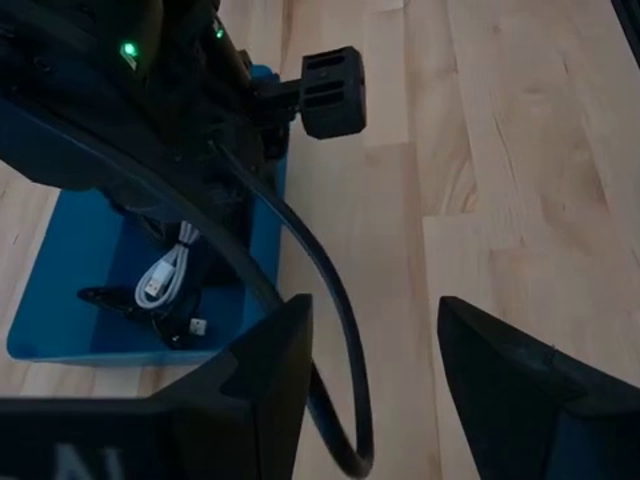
Laterally, the blue bin @ (100, 252) lies away from the gripper tips by 0.23 m to the left.
In the pointing direction, the distance still to close between the jaws and the blue bin @ (100, 252) is 0.27 m.
